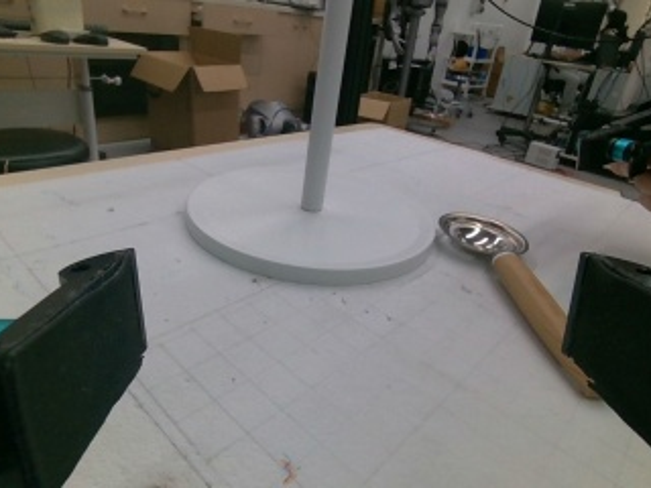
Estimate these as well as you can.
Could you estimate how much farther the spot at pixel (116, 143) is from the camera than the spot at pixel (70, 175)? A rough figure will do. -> approximately 199 centimeters
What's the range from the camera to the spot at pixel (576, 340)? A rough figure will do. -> approximately 9 centimeters
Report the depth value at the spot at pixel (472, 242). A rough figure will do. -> approximately 37 centimeters
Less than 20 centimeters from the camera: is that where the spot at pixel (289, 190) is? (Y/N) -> N
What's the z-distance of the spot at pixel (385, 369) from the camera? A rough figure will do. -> approximately 23 centimeters
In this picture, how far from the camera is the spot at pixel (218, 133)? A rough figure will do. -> approximately 218 centimeters
